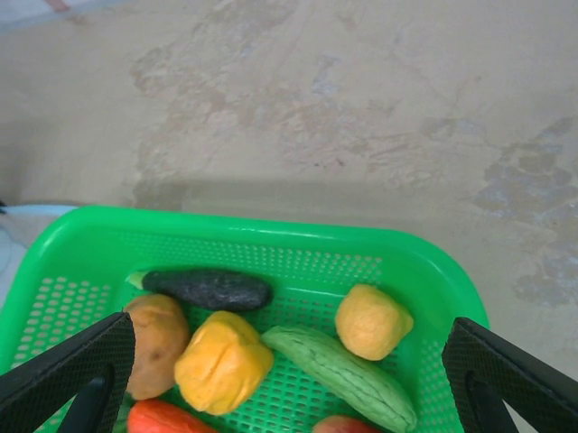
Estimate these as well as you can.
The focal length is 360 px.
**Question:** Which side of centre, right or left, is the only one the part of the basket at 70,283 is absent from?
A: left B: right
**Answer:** B

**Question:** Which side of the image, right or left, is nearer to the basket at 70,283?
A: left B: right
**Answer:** A

